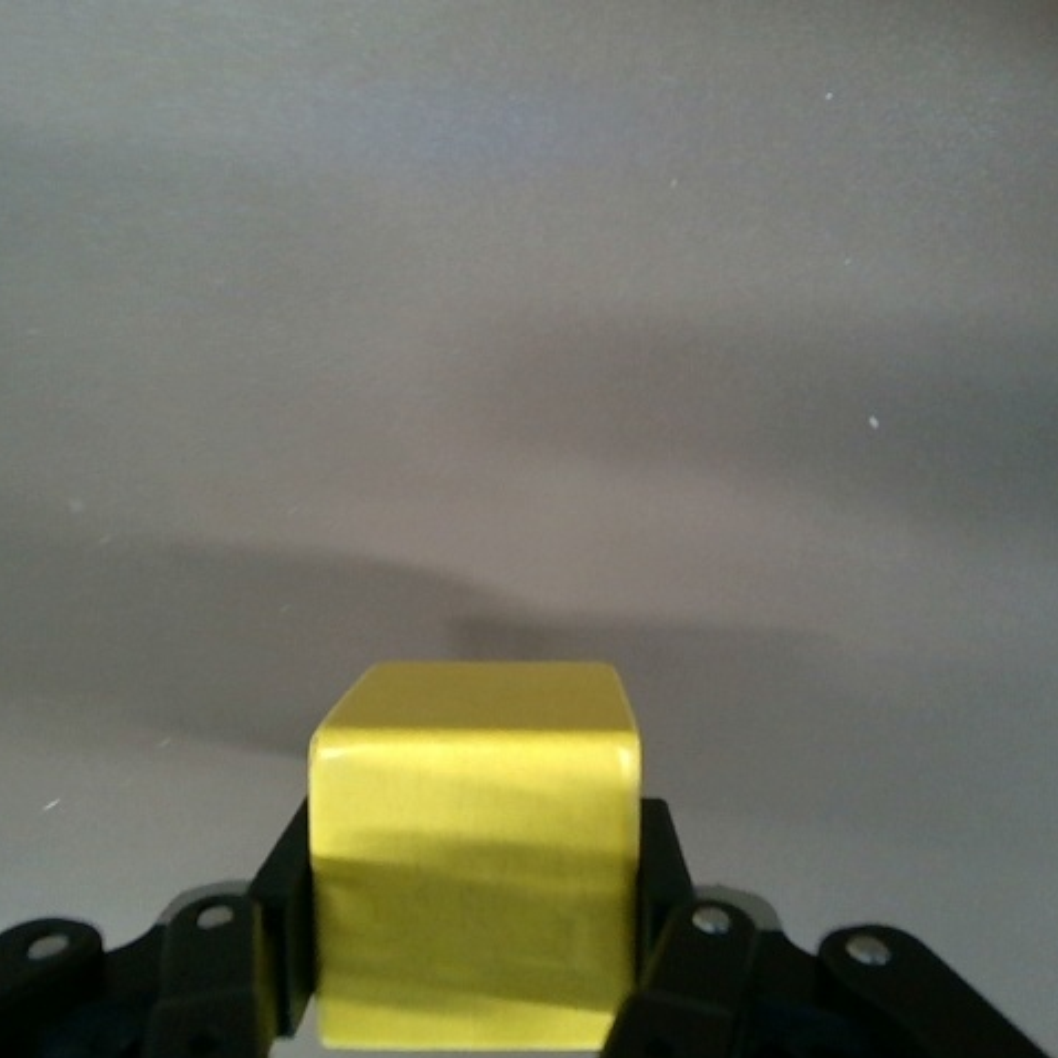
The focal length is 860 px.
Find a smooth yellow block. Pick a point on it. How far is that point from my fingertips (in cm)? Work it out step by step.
Where the fingertips would meet: pixel (491, 846), depth ~ 16.4 cm
Smooth yellow block: pixel (476, 786), depth ~ 13.5 cm
Forward = object depth - fingertip depth = 13.5 - 16.4 = -2.9 cm
Right of the fingertips ~ 0.0 cm
Down from the fingertips ~ -2.0 cm
Straight-line distance = sqrt(forward**2 + right**2 + down**2) = sqrt((-2.9)**2 + 0.0**2 + (-2.0)**2) = 3.5 cm
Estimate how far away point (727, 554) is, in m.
0.202
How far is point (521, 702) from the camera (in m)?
0.153
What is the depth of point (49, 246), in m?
0.177
